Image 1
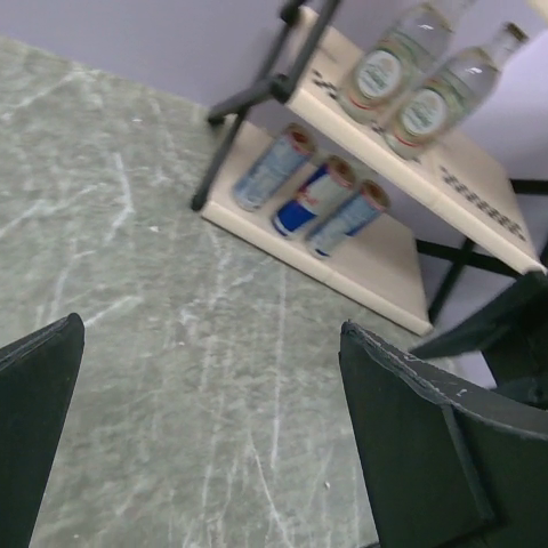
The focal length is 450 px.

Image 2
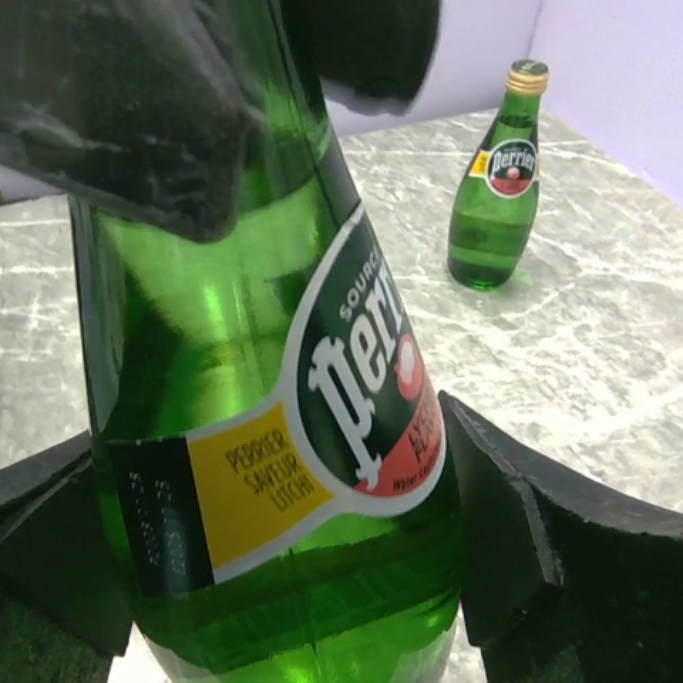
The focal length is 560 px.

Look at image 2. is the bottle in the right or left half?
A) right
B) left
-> A
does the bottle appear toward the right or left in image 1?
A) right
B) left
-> A
